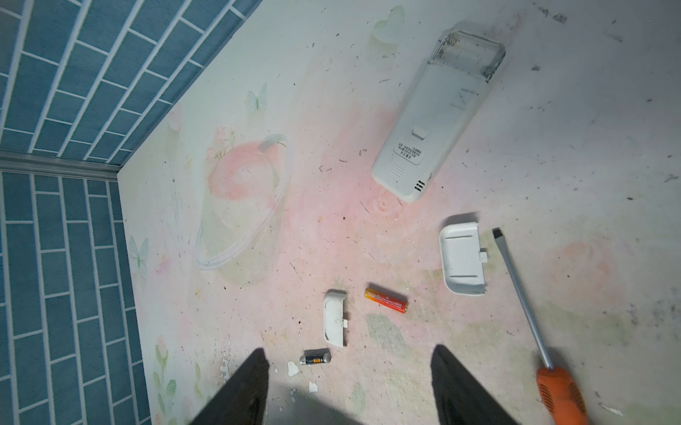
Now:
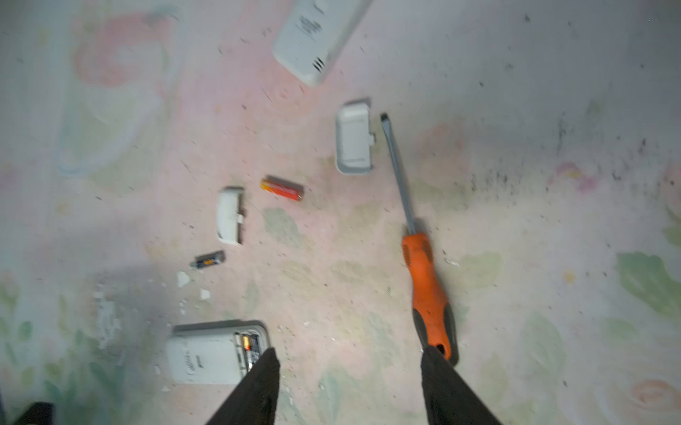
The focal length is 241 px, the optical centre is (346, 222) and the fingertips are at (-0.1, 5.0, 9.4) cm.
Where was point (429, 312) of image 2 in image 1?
out of view
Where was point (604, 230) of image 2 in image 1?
out of view
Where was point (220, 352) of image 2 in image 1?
out of view
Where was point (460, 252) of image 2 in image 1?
[622, 398]
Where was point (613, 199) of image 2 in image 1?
out of view
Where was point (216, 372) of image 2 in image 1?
out of view
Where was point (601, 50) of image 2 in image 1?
out of view
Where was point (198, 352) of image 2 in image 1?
out of view
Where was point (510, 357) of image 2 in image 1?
out of view
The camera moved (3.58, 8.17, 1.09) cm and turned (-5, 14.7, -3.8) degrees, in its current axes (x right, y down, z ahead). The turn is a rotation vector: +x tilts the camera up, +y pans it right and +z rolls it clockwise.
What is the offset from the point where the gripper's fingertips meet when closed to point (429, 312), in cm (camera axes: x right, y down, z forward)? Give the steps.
Match in image 1: out of view, so can't triangulate
Depth ≈ 18.3 cm
Right of the camera ≈ 6.3 cm
Down from the camera ≈ 6.4 cm
Offset = (right, down, depth) − fingertips = (6.3, 6.4, 18.3) − (-0.1, 5.0, 9.4) = (6.4, 1.4, 8.9) cm
Would closing now pinch that exact spot? no
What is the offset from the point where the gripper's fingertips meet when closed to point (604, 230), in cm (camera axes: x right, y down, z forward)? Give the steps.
Match in image 1: out of view, so can't triangulate
Depth ≈ 17.3 cm
Right of the camera = (x − centre x) × depth ÷ focal length = (604 − 346) × 17.3 ÷ 241 = 18.5 cm
Down from the camera = (y − centre y) × depth ÷ focal length = (230 − 222) × 17.3 ÷ 241 = 0.6 cm
Offset = (right, down, depth) − fingertips = (18.5, 0.6, 17.3) − (-0.1, 5.0, 9.4) = (18.6, -4.4, 7.9) cm
Would closing now pinch that exact spot? no
